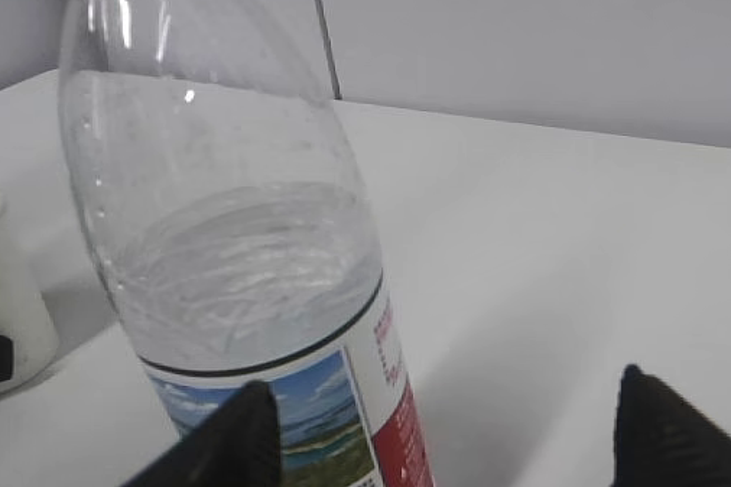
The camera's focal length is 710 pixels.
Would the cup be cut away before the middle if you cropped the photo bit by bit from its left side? yes
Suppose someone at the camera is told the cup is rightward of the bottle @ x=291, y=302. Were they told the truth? no
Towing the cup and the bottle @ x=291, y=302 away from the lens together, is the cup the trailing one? no
